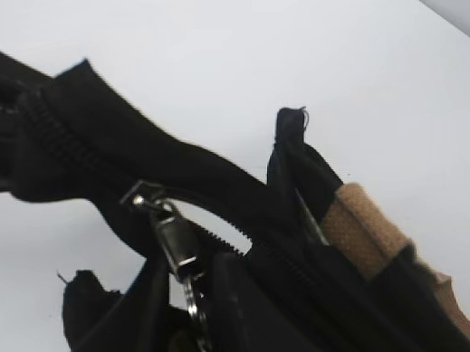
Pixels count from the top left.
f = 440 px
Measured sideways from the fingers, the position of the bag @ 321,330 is 3.7 cm to the right.
